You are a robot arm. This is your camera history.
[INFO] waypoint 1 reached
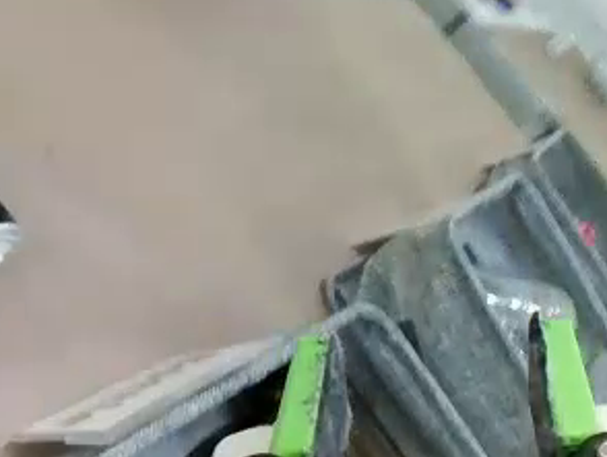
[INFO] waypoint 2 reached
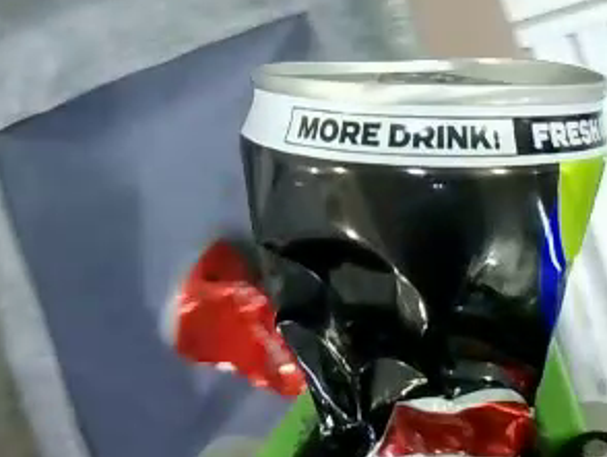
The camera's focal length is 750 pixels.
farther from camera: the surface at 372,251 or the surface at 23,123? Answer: surface at 23,123
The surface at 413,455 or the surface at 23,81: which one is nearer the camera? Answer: surface at 413,455
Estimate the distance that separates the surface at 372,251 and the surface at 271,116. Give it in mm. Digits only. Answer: 22
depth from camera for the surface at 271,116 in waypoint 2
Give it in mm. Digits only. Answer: 100
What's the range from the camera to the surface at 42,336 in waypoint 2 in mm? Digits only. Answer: 334
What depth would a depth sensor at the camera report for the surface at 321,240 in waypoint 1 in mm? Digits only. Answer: 595
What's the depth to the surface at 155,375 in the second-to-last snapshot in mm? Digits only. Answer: 370
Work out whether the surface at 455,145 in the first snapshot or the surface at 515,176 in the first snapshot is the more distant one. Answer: surface at 455,145 in the first snapshot
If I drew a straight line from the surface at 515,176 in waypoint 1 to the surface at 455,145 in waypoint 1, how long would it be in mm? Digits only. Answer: 226
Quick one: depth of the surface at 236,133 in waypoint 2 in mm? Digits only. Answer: 322
